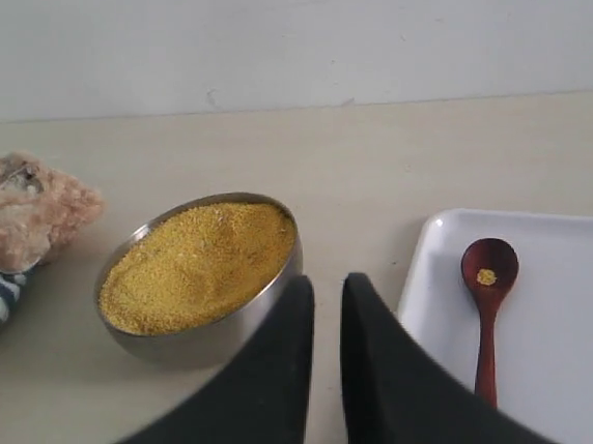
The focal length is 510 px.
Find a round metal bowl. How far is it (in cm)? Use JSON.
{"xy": [208, 345], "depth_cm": 31.6}
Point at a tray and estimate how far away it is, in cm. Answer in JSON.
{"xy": [579, 327], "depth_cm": 34.8}
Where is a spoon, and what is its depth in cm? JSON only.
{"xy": [489, 263], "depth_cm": 39.9}
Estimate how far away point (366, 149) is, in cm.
60.5
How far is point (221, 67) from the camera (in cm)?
72.7
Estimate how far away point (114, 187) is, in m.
0.63
